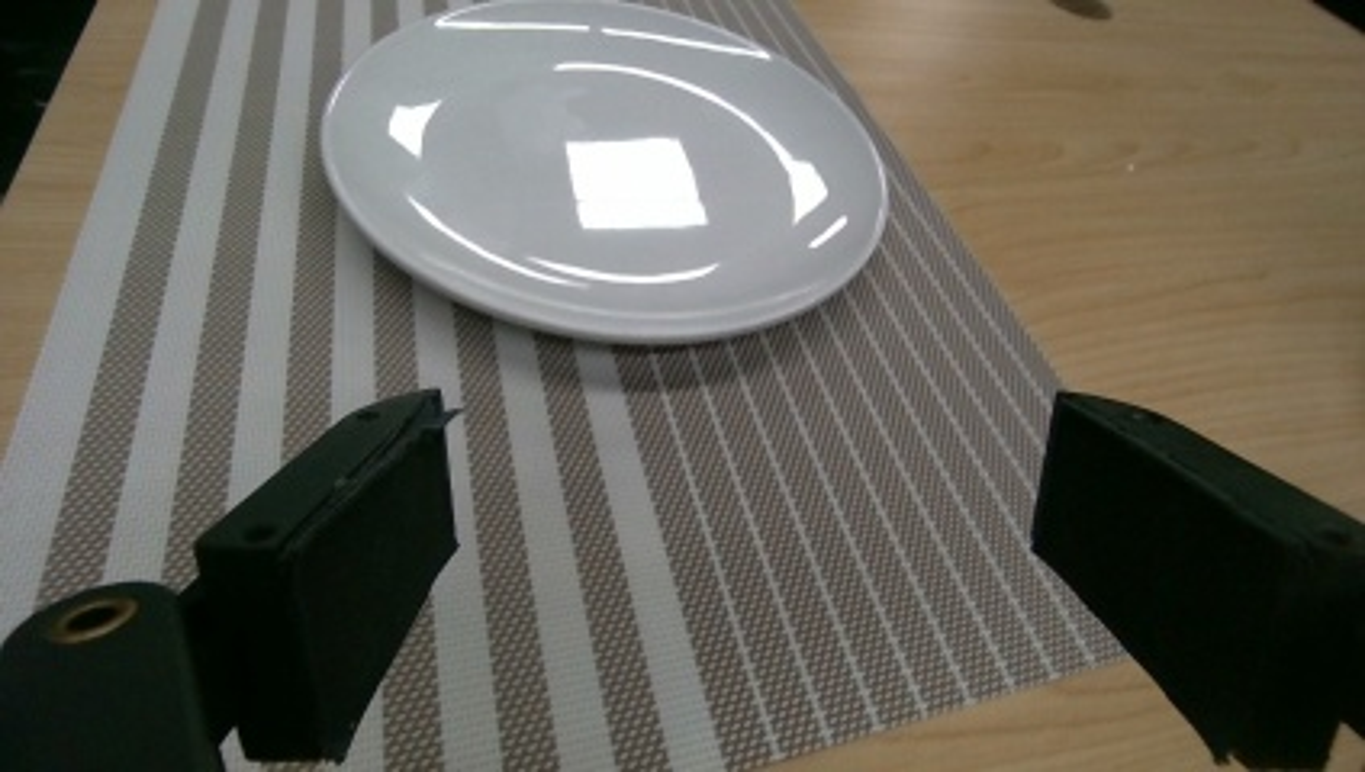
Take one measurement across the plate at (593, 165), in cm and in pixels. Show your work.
Real size: about 19.3 cm
Opposite edges: (326, 172), (880, 172)
Size in pixels = 880 - 326 = 554 px
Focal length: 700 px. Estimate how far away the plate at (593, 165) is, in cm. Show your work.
Depth = focal length * real size / size in pixels = 700 * 19.3 / 554 = 24.4 cm
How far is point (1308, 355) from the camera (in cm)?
27.2
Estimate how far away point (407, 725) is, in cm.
14.4
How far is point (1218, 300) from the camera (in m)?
0.283
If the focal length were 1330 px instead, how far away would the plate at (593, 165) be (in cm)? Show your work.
Depth = focal length * real size / size in pixels = 1330 * 19.3 / 554 = 46.3 cm
